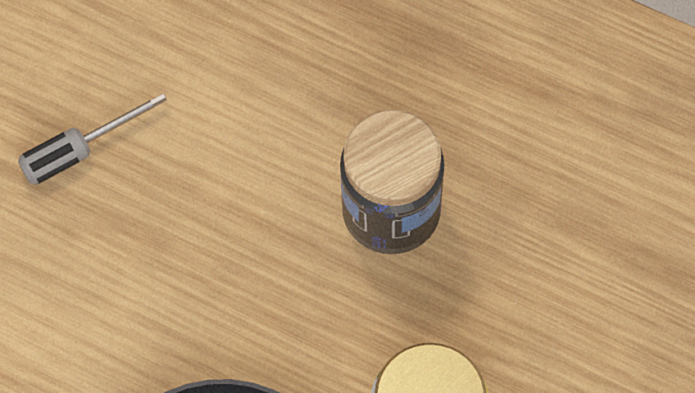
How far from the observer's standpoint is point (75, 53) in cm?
135.9

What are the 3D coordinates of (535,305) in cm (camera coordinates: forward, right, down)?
(129.0, 12.1, 7.0)

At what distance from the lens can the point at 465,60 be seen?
53.25 inches

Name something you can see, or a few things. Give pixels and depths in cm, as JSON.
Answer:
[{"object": "jar", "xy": [392, 182], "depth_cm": 121.4}]

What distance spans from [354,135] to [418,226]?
3.07 inches

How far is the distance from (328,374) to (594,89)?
0.265 m

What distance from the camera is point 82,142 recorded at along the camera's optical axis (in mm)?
1312

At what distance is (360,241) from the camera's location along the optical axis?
1.296 metres

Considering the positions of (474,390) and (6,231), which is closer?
(474,390)

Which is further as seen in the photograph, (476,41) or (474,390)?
(476,41)

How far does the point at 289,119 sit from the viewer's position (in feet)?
4.393

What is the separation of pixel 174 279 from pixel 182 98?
12.8 centimetres

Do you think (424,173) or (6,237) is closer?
(424,173)

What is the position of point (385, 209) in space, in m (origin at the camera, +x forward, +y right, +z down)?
(1.227, 0.023, 0.008)

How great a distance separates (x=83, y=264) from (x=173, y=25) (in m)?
0.179

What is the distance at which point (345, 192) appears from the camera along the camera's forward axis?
4.088 ft

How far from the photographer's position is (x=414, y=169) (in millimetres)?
1217

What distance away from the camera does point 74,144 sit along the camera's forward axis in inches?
51.62
